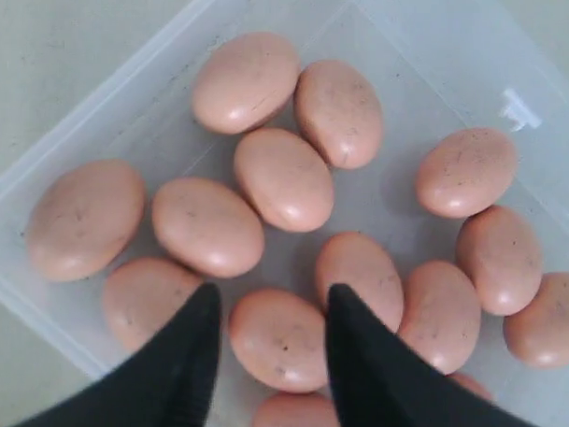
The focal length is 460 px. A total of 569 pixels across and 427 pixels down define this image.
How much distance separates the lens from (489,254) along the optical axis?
245 mm

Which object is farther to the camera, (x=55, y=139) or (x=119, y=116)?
(x=119, y=116)

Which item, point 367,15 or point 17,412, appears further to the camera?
point 367,15

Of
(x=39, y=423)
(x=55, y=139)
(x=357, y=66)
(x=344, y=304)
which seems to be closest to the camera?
(x=39, y=423)

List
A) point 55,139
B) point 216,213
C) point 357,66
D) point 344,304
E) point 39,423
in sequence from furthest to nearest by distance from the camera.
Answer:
1. point 357,66
2. point 216,213
3. point 55,139
4. point 344,304
5. point 39,423

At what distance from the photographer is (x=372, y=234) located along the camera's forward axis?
10.65 inches

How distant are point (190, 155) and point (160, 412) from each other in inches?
7.60

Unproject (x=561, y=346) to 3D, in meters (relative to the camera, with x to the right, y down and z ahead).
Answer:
(0.148, 0.071, 0.253)

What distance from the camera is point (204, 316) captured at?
0.321ft

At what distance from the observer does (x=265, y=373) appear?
209mm

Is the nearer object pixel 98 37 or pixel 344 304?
pixel 344 304

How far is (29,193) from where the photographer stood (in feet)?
0.605

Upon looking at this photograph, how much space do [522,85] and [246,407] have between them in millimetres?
224

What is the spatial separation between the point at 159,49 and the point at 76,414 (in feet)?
0.509

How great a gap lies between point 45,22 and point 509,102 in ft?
0.837

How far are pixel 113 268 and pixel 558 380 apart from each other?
0.276m

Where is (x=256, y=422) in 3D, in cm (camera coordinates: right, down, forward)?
(-1.3, 9.7, 22.0)

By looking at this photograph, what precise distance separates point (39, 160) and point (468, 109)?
241 millimetres

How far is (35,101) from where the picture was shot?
232 millimetres

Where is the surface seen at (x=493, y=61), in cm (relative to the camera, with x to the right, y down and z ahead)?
(11.3, -8.2, 24.8)

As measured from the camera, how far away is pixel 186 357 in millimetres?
83

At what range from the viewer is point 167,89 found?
0.246 metres

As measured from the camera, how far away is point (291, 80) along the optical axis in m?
0.220
